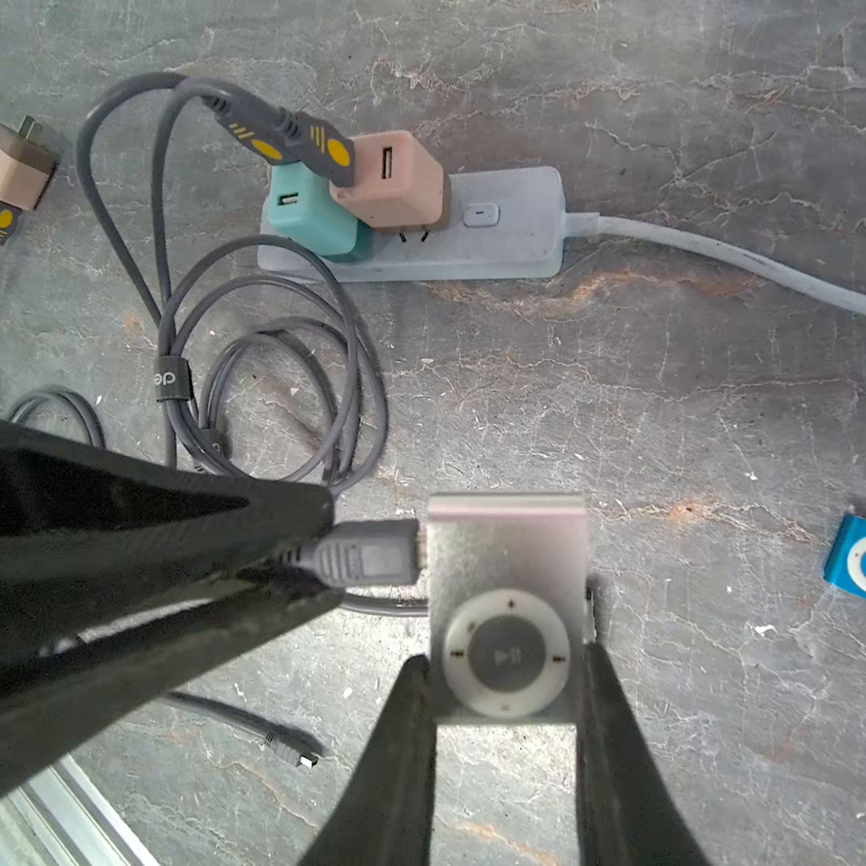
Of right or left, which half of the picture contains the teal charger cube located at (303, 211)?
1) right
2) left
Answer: 2)
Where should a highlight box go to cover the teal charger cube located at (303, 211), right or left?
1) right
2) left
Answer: 2)
